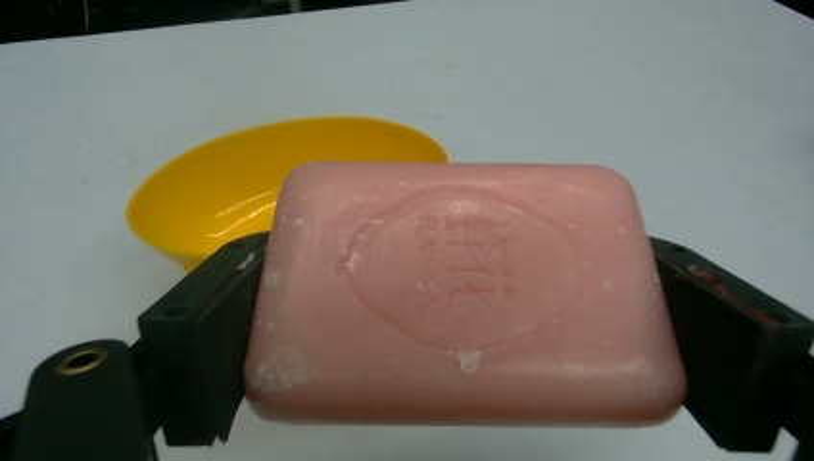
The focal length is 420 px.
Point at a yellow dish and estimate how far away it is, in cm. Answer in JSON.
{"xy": [204, 202], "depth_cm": 18.2}
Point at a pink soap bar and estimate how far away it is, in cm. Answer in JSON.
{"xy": [461, 308], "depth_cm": 6.6}
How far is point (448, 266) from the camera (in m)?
0.069
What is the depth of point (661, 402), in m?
0.062
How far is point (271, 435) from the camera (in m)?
0.158
